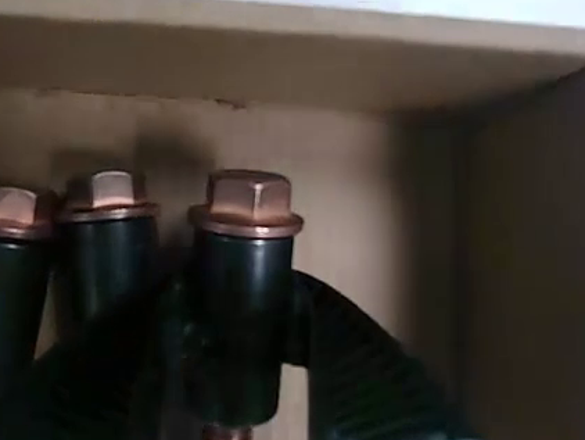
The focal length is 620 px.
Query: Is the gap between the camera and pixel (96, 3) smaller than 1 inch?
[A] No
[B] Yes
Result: A
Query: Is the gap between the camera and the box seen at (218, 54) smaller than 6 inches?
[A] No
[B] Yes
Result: B
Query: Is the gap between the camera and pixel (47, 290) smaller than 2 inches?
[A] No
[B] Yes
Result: A
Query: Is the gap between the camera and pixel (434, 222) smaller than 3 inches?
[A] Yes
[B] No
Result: B
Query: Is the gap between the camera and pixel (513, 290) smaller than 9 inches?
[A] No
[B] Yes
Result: B
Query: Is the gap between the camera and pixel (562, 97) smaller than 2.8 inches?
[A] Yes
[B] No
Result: B
